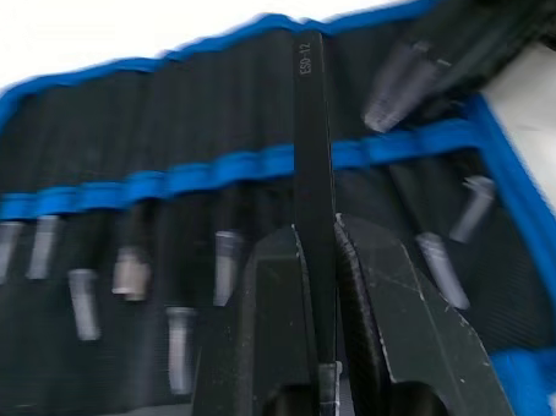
Question: Would the point at (429, 318) be more than 10 cm from the camera in this shot? Format: JSON
Answer: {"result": false}

Question: What is the depth value of the tweezers at (311, 141) (centimeters)? Format: JSON
Answer: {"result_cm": 11.0}

Question: Give the 3D distance separating the tweezers at (311, 141) and the point at (15, 375). Measure in centimeters. Format: JSON
Answer: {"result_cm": 12.2}

